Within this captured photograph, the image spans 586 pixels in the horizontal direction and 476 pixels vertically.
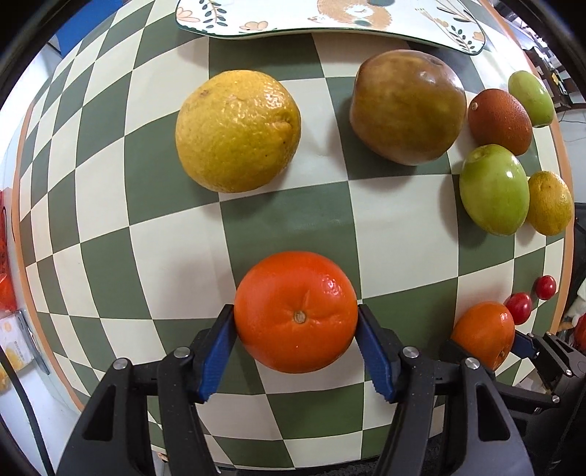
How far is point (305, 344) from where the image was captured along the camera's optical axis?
0.094 metres

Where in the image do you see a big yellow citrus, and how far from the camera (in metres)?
[238,130], 0.080 metres

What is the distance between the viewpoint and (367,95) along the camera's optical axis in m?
0.071

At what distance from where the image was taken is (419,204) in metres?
0.122

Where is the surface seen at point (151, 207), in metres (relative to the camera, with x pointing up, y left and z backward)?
(0.028, 0.098, -0.129)

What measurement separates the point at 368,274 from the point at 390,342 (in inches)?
2.13

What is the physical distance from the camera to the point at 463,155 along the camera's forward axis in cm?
11.6

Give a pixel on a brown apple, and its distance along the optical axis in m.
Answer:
(407, 106), 0.065 m

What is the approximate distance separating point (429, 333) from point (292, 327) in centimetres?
10.9

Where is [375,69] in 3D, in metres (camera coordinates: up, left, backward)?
(0.070, -0.032, -0.063)

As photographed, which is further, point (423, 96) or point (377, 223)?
point (377, 223)

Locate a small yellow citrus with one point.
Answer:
(549,203)

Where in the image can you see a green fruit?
(494, 188)

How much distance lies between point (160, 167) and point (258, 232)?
8.3cm

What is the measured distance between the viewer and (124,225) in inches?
5.18

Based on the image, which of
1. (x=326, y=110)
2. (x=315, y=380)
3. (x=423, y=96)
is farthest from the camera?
(x=315, y=380)

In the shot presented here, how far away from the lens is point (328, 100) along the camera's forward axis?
116 mm

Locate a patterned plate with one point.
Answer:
[256, 18]

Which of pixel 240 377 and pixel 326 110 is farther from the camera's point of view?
pixel 240 377

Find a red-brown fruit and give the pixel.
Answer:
(500, 121)

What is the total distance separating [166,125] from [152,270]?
0.338 ft

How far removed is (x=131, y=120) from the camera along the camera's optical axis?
12.1 cm

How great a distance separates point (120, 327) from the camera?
14.4 centimetres
